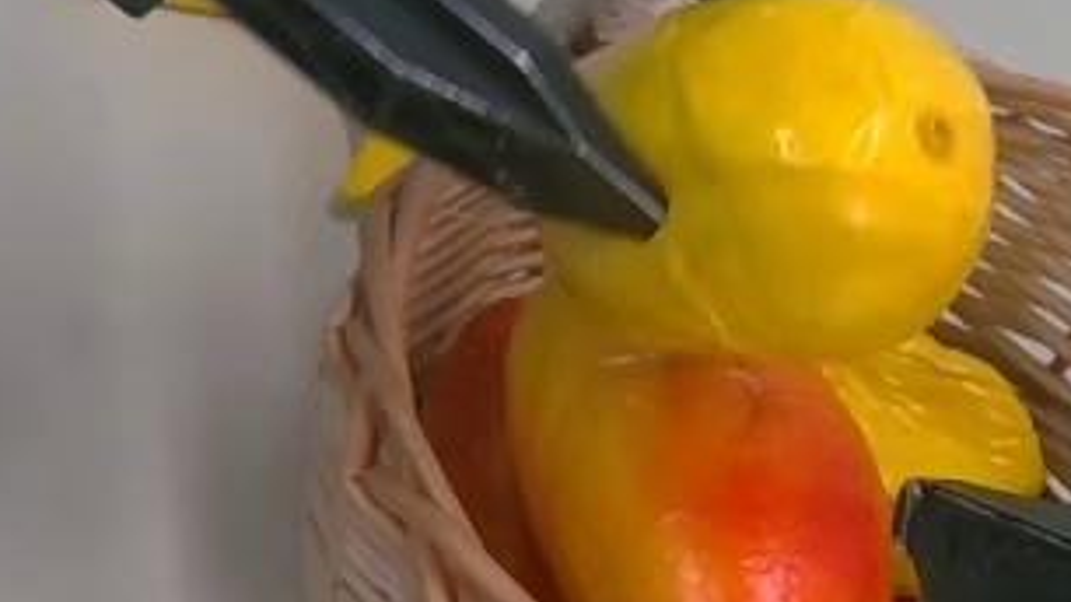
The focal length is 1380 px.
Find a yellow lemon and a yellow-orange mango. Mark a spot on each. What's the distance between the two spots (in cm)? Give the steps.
Yellow lemon: pixel (813, 166), depth ≈ 17.1 cm
Yellow-orange mango: pixel (712, 533), depth ≈ 21.3 cm
Offset across the image ≈ 5.0 cm
Depth offset = 21.3 − 17.1 = 4.2 cm
Total distance = √(offset across the image² + depth offset²) = √(5.0² + 4.2²) = 6.5 cm
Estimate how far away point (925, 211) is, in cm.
17.3
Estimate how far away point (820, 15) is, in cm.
17.6
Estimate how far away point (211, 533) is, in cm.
32.3
